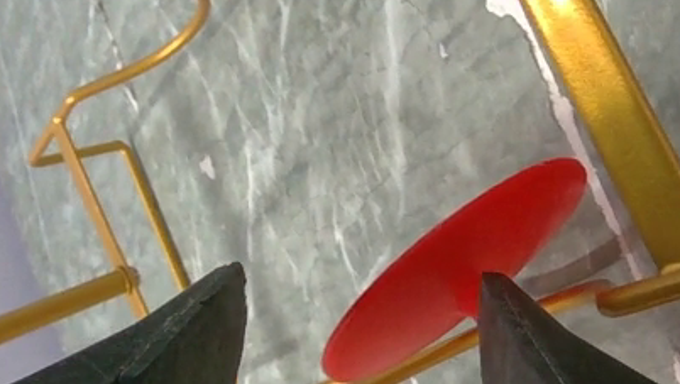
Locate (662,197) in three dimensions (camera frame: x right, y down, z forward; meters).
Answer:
(0.052, 0.001, 0.115)

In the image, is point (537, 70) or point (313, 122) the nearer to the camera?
point (537, 70)

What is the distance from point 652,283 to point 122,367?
0.083m

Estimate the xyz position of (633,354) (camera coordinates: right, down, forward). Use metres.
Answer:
(0.075, 0.041, 0.181)

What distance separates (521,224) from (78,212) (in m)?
0.379

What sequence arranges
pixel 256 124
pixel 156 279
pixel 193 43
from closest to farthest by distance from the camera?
1. pixel 256 124
2. pixel 193 43
3. pixel 156 279

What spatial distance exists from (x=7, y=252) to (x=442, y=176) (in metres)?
0.490

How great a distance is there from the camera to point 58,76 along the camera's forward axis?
0.443 meters

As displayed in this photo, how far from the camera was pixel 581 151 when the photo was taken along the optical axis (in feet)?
0.587

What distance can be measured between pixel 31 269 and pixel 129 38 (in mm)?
319

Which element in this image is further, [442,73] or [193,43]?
[193,43]

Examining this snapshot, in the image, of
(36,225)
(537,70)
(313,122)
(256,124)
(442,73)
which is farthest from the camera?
(36,225)

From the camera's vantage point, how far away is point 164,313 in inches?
4.59

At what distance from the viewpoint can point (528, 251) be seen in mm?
164

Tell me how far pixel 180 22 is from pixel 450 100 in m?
0.154

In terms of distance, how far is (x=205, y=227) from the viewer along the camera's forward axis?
1.128 feet

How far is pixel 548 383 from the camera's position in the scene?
0.282 feet

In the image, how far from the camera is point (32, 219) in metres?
0.556

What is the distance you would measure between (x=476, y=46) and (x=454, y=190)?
0.142ft

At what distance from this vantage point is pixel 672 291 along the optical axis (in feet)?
0.379

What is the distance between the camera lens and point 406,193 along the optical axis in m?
0.232

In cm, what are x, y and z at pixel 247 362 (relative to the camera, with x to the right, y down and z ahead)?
(-4.2, 8.0, 34.5)

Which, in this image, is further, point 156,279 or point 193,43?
point 156,279
